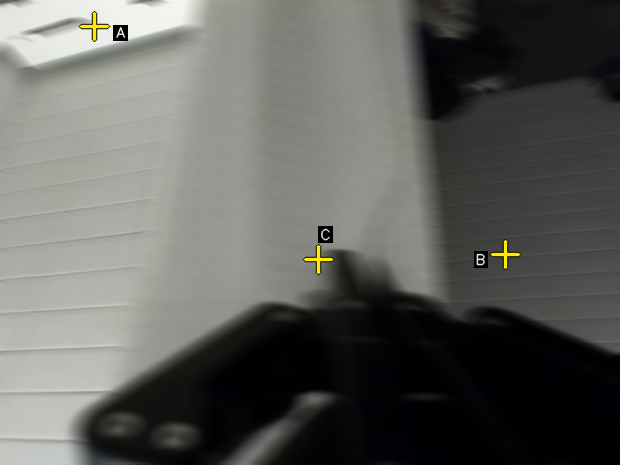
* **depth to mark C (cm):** 18.1
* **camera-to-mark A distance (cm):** 112.2
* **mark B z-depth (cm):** 176.6
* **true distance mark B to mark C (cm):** 173.1
